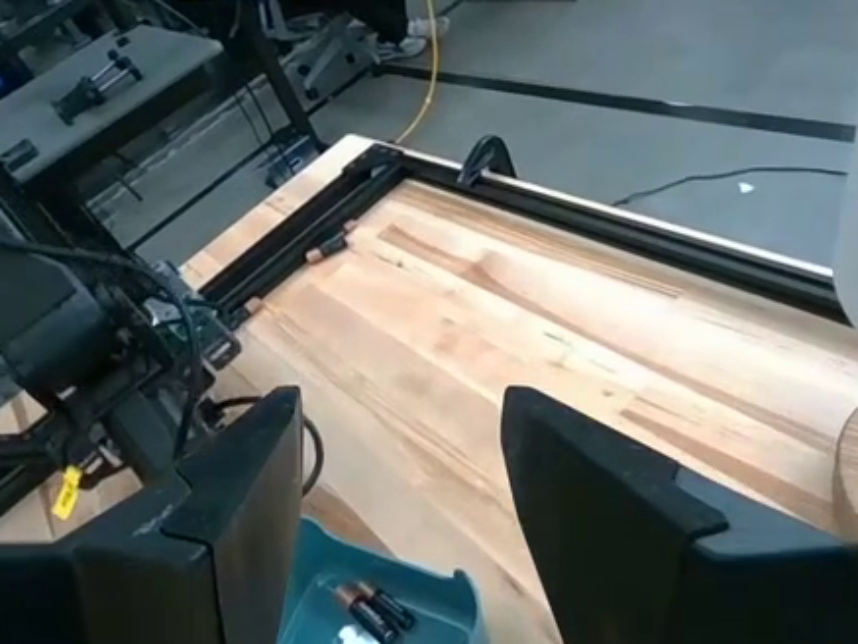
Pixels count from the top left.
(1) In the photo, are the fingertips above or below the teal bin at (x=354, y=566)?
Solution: The fingertips appear above the teal bin at (x=354, y=566) in the photo.
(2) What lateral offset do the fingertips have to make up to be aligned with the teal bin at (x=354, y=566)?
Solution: Probably 0.4 inches left.
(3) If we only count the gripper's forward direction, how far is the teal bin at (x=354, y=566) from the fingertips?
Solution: It's 9.7 inches.
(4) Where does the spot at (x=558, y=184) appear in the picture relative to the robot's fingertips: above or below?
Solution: The spot at (x=558, y=184) appears above the robot's fingertips in the picture.
